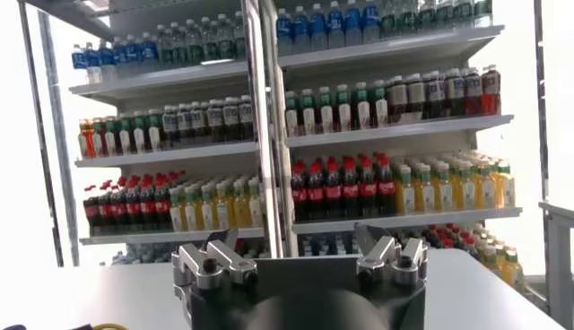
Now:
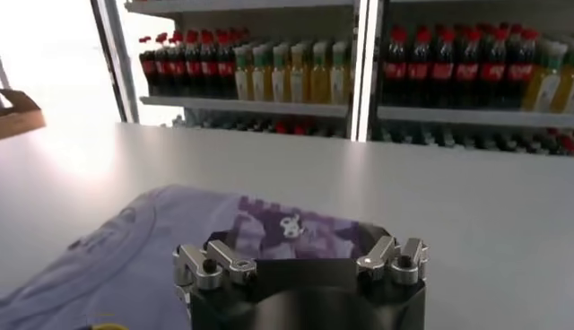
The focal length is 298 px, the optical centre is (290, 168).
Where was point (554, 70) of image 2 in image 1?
[408, 184]
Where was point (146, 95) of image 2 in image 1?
[87, 237]
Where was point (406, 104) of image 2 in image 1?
[313, 220]
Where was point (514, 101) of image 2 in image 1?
[390, 209]
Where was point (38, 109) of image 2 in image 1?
out of view
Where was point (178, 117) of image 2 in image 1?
[119, 253]
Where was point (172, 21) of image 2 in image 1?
[119, 168]
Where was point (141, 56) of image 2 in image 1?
[85, 202]
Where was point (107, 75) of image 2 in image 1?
[48, 221]
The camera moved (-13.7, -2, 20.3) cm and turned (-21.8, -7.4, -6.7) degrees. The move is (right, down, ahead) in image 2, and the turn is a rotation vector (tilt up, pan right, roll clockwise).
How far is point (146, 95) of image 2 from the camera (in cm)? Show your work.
Match in image 1: (87, 237)
Lens distortion: small
Without the rotation = (87, 237) rotated by (21.8, 7.4, 6.7) degrees = (140, 101)
Disparity in x = 140 - 146 = -6 px, too small to triangulate
Depth ≈ 129.6 cm
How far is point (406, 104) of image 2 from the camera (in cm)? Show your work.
Match in image 1: (313, 220)
Lens distortion: small
Without the rotation = (313, 220) rotated by (21.8, 7.4, 6.7) degrees = (353, 110)
Disparity in x = 353 - 406 = -53 px
Pixels from centre = 353 - 290 = 63 px
Depth = (focal length × move right - pixels from centre × move ahead) / disparity = (298 × (-13.7) - 63 × 20.3) / (-53) = (-4082.6 - 1278.9) / (-53) = -5361.5 / (-53) = 101.2 cm
